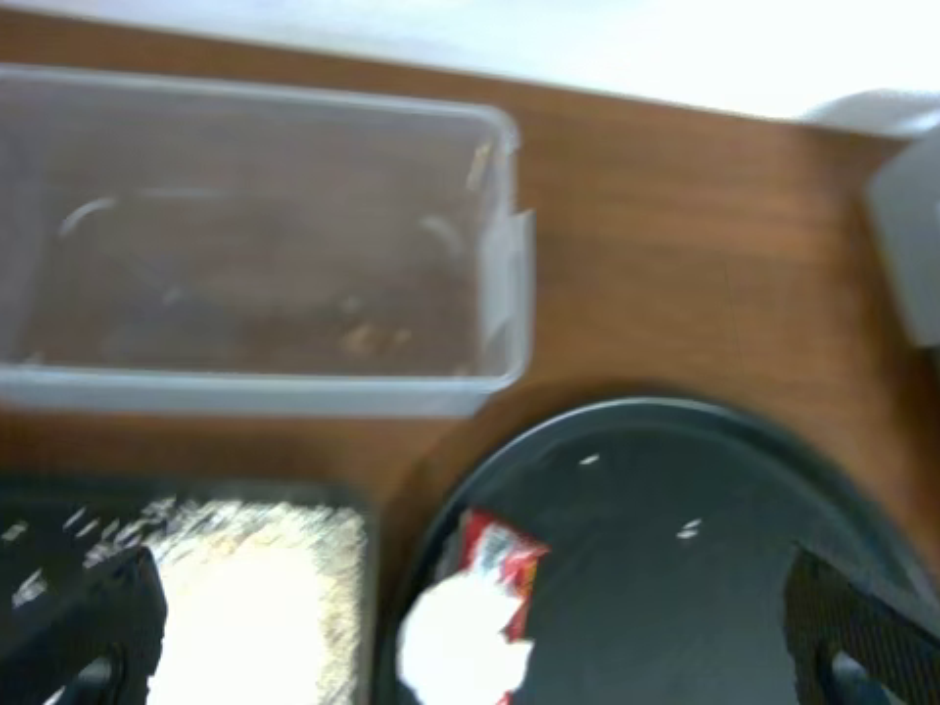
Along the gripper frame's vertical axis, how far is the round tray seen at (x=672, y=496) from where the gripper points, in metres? down by 0.199 m
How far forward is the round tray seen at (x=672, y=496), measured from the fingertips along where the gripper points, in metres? 0.268 m
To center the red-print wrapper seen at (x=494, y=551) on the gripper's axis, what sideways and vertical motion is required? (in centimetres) right by 1.1 cm, down by 19.6 cm
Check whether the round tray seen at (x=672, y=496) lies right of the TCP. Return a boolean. true
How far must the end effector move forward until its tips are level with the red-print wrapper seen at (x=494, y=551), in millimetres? 213 mm
